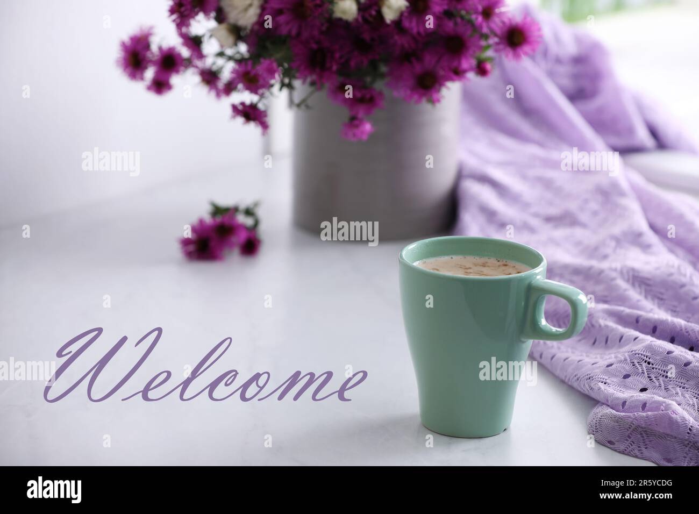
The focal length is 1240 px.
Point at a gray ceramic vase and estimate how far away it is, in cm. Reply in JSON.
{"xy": [378, 166], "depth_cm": 103.2}
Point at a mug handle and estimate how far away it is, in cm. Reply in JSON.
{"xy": [537, 311], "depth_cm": 73.2}
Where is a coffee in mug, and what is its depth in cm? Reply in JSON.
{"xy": [472, 265], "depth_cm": 76.6}
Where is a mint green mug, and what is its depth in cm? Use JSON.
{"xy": [475, 330], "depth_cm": 72.8}
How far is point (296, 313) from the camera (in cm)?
92.0
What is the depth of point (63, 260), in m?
1.009
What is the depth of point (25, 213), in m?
1.080
